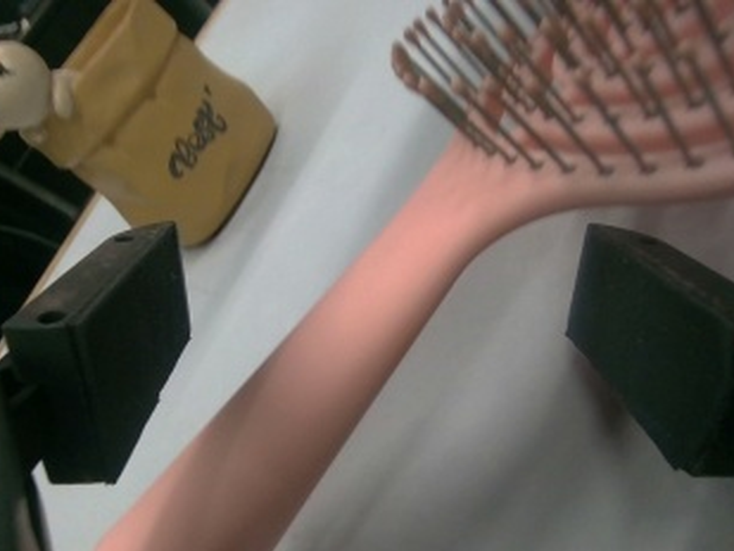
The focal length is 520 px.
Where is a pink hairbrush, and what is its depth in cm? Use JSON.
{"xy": [642, 100], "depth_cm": 7.2}
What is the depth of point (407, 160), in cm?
17.0
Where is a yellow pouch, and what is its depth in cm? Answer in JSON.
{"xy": [162, 141], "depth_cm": 20.0}
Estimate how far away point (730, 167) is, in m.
0.065
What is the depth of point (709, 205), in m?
0.103
